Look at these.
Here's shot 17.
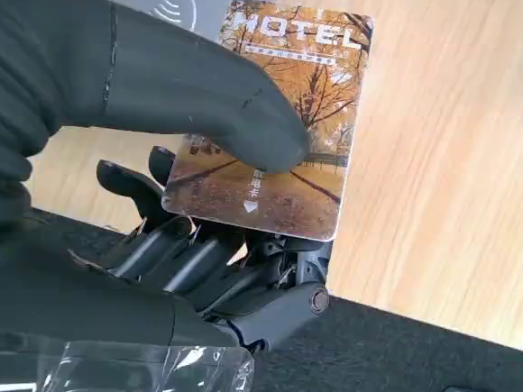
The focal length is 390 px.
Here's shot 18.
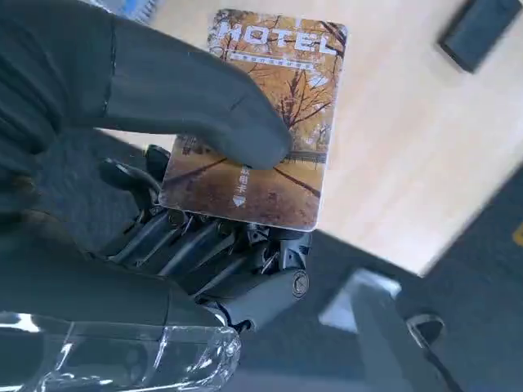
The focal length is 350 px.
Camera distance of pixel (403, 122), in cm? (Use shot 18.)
About 35.4 cm

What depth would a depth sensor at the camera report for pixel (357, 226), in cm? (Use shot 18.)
About 41.0 cm

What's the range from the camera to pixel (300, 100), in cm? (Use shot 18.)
About 11.9 cm

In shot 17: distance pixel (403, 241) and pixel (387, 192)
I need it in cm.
About 4.3 cm

